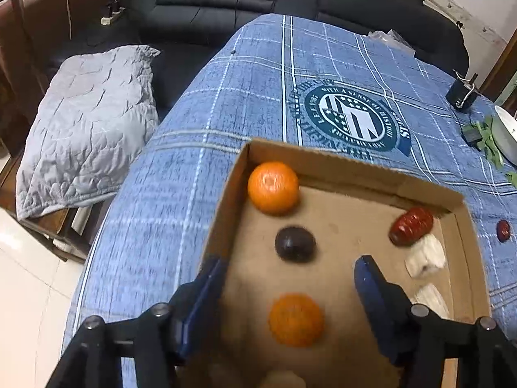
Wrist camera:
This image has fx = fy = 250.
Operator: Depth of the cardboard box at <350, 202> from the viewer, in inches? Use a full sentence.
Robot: From the viewpoint of this photo, the cardboard box at <350, 202> is 7.8 inches away.
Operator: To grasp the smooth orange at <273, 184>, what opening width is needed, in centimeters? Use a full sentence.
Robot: The smooth orange at <273, 184> is roughly 3.4 centimeters across.
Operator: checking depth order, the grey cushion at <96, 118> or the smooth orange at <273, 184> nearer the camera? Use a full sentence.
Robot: Measured from the camera, the closer of the grey cushion at <96, 118> and the smooth orange at <273, 184> is the smooth orange.
